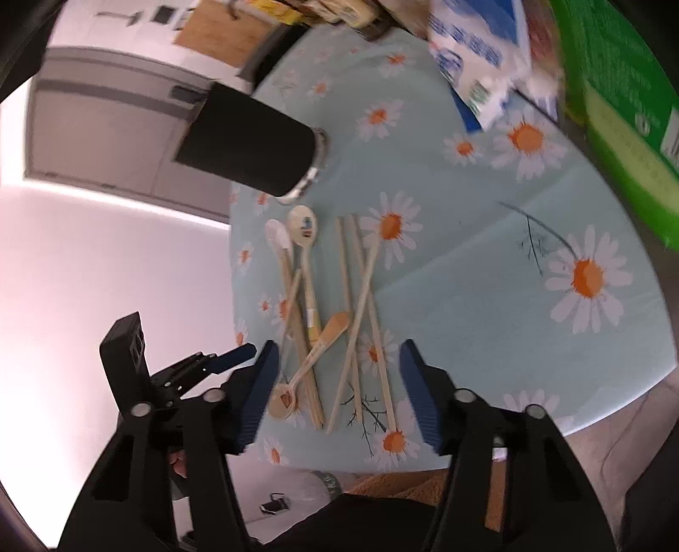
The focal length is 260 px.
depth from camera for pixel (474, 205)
That's 160 mm.

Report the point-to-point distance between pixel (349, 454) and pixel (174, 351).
About 1385 mm.

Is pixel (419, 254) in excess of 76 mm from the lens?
Yes.

